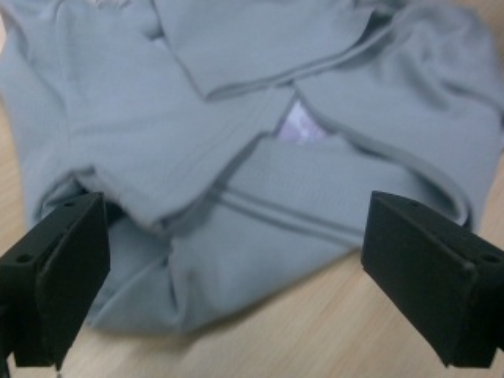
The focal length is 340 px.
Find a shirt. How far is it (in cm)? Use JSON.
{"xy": [246, 158], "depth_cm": 15.4}
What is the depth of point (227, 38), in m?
0.25
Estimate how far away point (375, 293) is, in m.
0.14
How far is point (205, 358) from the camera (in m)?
0.13
